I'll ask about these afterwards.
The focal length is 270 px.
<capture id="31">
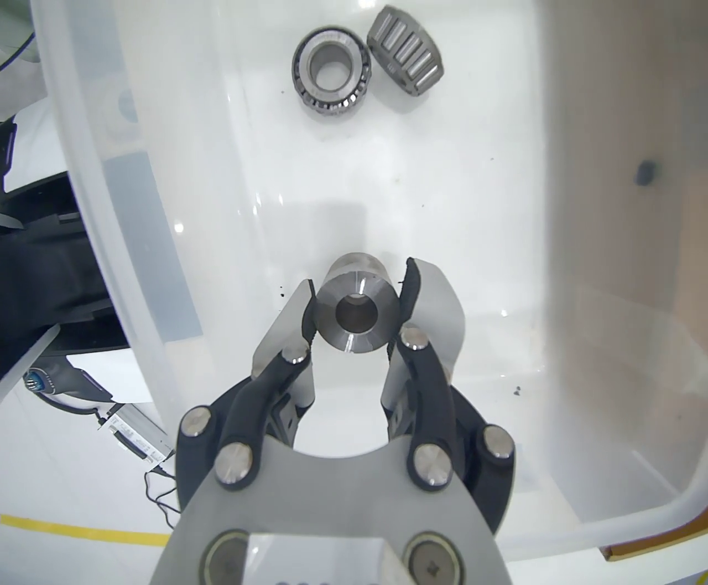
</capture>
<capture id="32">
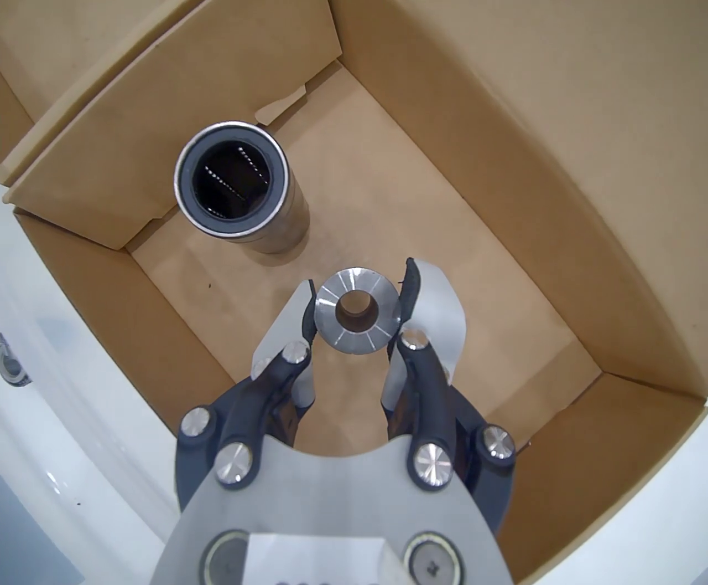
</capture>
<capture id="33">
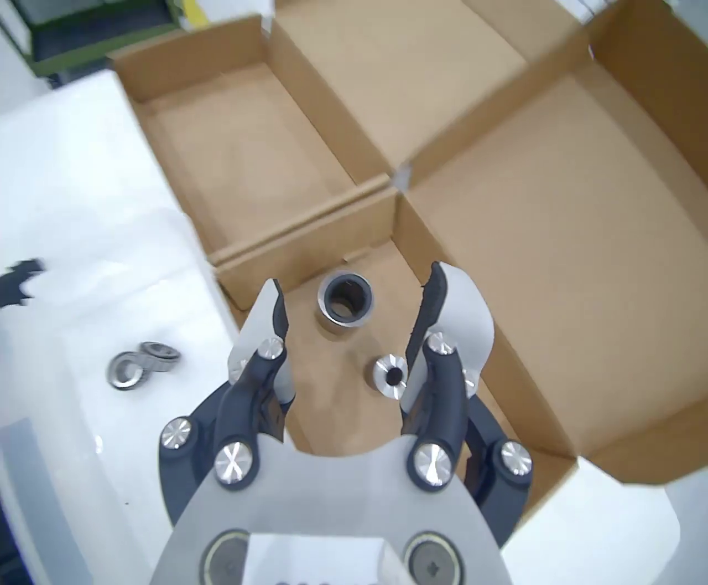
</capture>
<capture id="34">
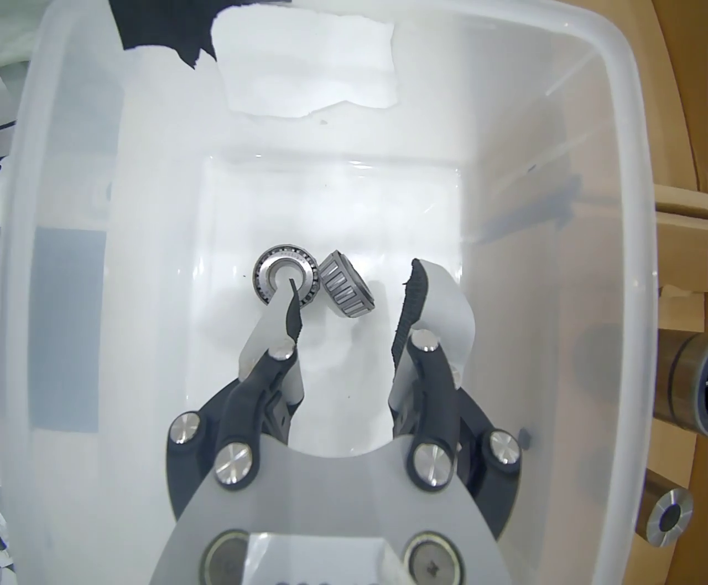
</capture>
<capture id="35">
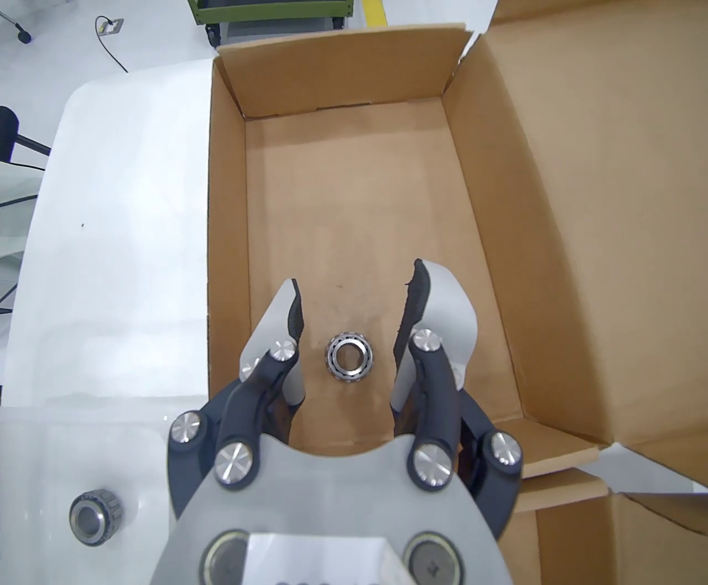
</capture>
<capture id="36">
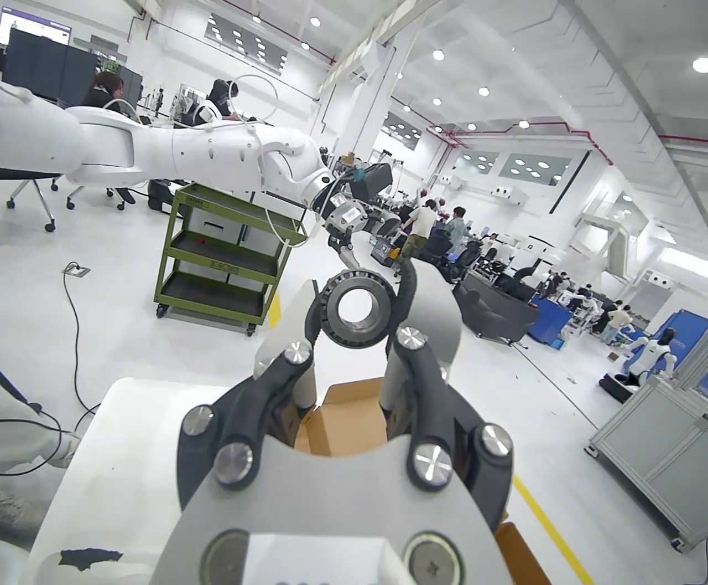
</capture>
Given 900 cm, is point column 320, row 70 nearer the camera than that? Yep.
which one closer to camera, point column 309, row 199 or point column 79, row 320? Point column 309, row 199.
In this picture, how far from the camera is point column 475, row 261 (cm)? 363.4 cm.
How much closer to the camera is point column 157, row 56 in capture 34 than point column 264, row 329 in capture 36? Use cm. 168.0 cm.
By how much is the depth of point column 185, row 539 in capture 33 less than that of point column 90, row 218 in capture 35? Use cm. 19.5 cm.
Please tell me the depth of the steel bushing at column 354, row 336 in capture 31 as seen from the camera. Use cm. 11.5 cm.
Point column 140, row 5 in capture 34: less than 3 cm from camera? Nope.
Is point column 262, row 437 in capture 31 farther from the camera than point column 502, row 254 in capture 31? Nope.
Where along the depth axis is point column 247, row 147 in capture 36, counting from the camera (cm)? 40.9 cm.
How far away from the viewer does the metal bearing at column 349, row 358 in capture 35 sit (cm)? 19.8 cm.
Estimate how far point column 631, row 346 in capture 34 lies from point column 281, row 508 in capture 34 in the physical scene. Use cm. 10.6 cm.
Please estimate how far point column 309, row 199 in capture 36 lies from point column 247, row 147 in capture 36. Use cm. 12.2 cm.
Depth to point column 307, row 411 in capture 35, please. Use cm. 19.1 cm.
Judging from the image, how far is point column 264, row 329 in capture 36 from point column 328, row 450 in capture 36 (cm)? 135.2 cm.
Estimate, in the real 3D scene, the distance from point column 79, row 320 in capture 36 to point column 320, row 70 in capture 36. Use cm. 690.4 cm.
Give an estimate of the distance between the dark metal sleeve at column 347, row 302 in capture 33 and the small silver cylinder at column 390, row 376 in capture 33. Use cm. 8.0 cm.
